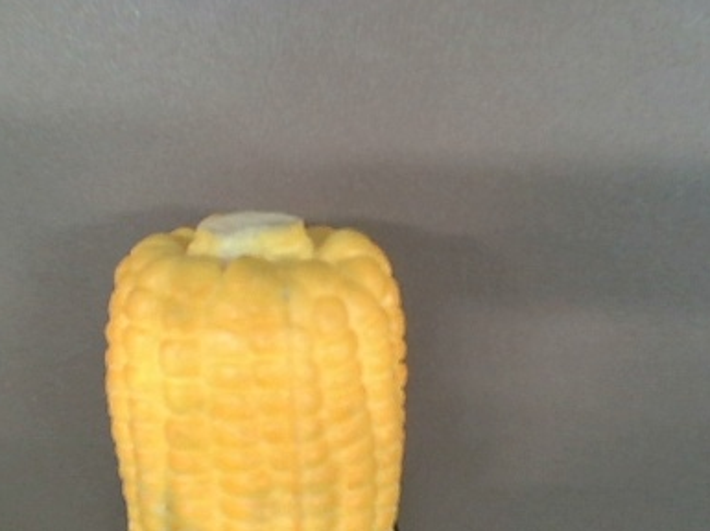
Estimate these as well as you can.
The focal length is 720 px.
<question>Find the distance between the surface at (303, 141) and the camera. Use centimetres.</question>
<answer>It's 14.7 cm away.</answer>
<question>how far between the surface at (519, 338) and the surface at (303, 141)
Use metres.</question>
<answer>Roughly 0.063 m.</answer>
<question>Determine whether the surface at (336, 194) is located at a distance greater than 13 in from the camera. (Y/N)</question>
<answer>N</answer>
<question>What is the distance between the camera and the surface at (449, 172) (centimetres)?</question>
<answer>Somewhere near 14.9 cm.</answer>
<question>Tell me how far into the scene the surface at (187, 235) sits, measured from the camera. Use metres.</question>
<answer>0.131 m from the camera.</answer>
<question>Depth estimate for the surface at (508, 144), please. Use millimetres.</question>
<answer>Roughly 148 mm from the viewpoint.</answer>
